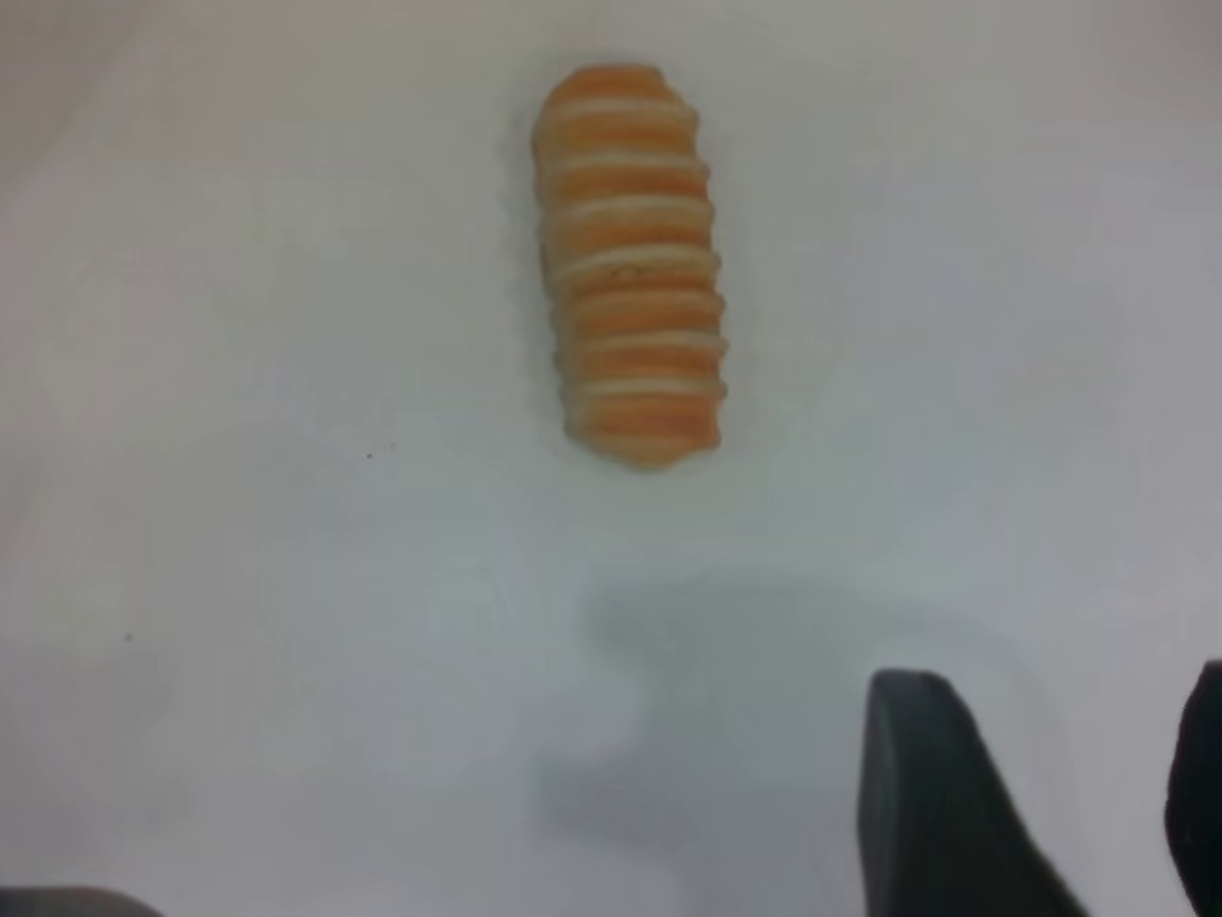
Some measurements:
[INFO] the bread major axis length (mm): 143
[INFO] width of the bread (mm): 60
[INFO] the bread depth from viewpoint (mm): 400
